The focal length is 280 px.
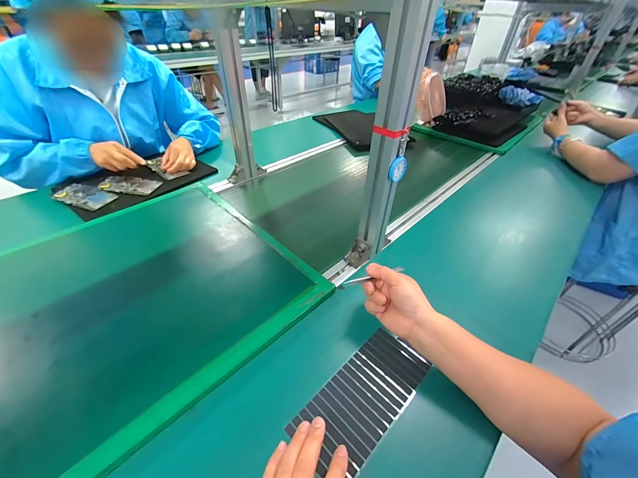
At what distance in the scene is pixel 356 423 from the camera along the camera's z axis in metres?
0.35

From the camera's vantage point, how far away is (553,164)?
0.88 meters

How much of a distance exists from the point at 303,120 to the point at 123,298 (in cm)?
220.9

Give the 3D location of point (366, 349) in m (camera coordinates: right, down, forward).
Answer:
(0.072, 0.170, 0.423)

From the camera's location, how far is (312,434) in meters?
0.28

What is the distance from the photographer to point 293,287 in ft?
1.64

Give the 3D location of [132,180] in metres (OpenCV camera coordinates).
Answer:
(-0.502, -0.157, 0.742)

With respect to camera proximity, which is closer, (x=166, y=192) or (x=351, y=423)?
(x=351, y=423)

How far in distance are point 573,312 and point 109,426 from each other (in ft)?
5.43

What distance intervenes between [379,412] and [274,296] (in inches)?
9.49

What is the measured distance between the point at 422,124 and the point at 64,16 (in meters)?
1.12

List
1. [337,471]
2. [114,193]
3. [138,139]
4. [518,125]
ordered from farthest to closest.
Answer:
[518,125] > [138,139] > [114,193] > [337,471]

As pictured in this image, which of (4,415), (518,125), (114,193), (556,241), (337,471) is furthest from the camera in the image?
(518,125)

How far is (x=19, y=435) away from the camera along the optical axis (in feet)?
1.04

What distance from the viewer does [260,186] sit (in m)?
0.80

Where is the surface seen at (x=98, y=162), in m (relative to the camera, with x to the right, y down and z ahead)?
(-0.578, -0.202, 0.726)

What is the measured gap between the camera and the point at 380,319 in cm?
41.6

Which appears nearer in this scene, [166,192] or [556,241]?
[556,241]

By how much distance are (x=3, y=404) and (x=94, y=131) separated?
0.68m

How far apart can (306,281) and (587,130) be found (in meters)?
1.28

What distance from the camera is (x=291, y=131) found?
96.85 inches

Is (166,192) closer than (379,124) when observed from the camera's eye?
No

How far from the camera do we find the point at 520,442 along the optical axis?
1.056ft
